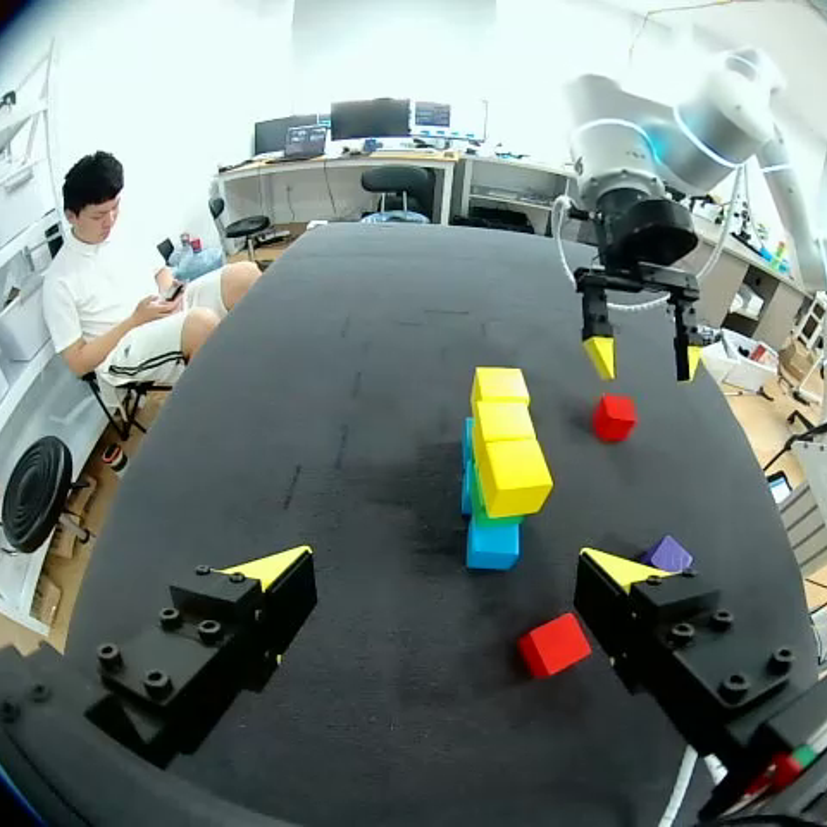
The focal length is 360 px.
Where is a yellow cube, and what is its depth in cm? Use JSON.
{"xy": [514, 472], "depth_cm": 18.2}
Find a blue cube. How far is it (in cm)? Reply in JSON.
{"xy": [490, 541], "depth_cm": 21.6}
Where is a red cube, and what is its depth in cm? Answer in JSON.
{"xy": [552, 646], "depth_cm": 17.2}
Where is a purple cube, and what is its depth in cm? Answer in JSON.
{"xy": [665, 555], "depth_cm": 21.1}
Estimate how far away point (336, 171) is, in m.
2.340
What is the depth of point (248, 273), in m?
0.989
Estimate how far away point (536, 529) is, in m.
0.256
